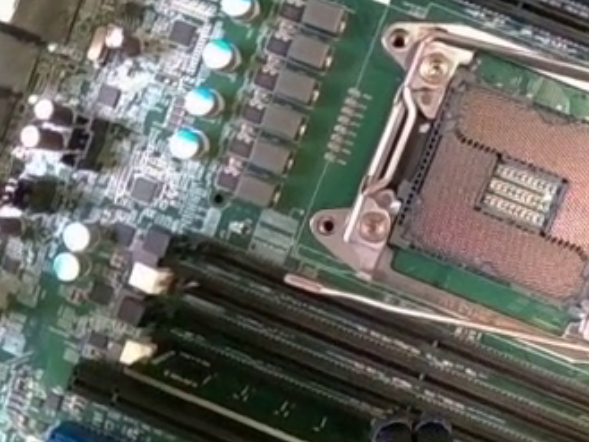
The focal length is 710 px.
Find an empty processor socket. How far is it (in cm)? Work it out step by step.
Location: (534, 188)
Edge pixels: (490, 275), (551, 109)
Span in the image = sqrt((551 - 490)^2 + (275 - 109)^2) = 177 px
Real span ≈ 4.9 cm
Depth = focal length * real span / span in the image = 710 * 4.9 / 177 = 19.7 cm
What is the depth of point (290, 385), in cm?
20.3
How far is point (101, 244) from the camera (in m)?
0.21
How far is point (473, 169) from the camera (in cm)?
19.7
